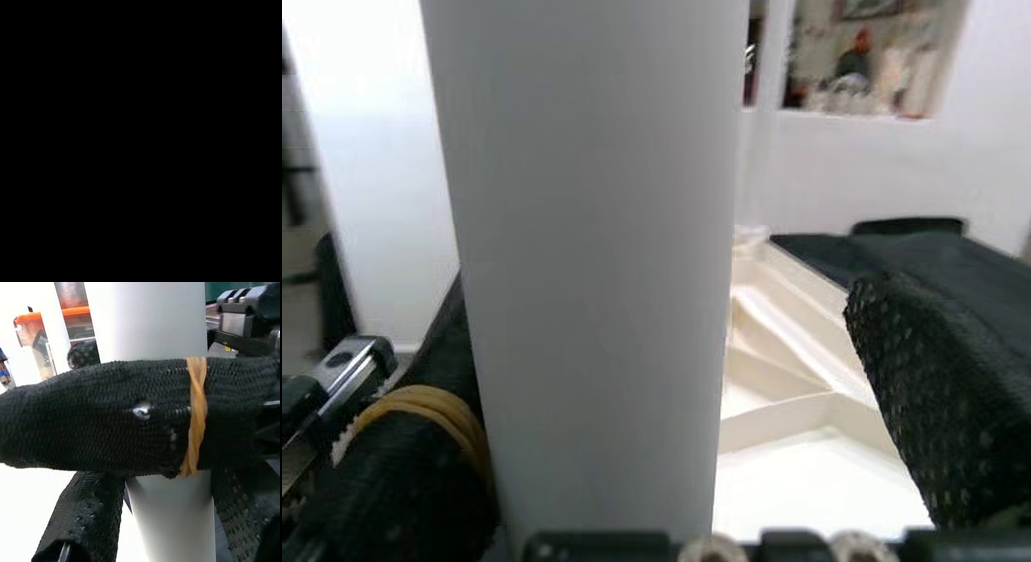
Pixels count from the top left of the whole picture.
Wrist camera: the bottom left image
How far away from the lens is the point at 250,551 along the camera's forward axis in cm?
5.7

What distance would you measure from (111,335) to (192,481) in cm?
5.1

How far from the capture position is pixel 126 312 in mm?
61

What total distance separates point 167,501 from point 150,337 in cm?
5.2

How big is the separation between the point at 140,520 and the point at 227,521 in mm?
34

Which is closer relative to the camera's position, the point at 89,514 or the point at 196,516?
the point at 89,514

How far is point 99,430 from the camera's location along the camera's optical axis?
0.06m

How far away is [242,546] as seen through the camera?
6.1 cm

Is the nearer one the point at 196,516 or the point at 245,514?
the point at 245,514

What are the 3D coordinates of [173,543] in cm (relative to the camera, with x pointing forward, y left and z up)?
(8.8, -1.3, -4.5)

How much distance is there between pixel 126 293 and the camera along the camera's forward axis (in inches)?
2.38

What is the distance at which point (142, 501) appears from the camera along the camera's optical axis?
8.4 centimetres

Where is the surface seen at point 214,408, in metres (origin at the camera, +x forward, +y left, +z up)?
(0.051, -0.016, 0.003)

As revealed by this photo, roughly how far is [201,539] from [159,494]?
0.03 metres

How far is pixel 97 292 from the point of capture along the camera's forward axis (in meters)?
0.07

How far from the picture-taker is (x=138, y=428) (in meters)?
0.05

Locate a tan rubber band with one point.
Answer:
(192, 416)
